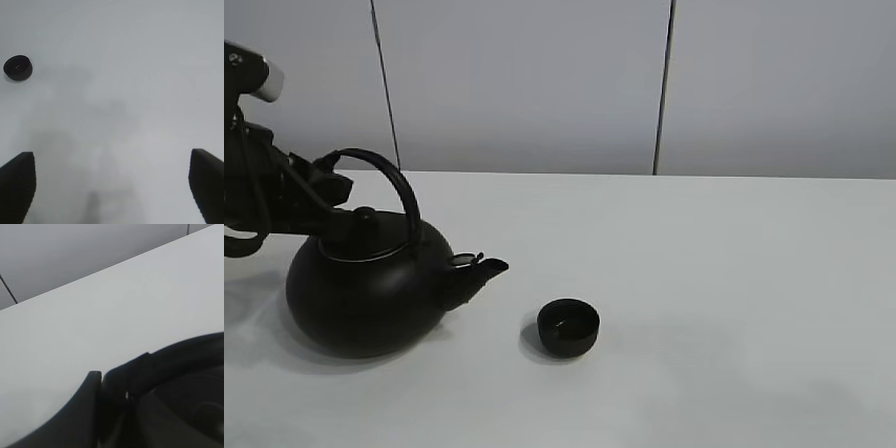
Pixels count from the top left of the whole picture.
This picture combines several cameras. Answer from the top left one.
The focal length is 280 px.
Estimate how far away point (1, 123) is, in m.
0.427
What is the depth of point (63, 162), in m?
0.386
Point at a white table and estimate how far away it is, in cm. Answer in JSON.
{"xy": [143, 70], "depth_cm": 45.8}
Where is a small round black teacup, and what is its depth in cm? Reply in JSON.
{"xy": [18, 67], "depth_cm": 46.0}
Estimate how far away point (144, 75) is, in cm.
45.3
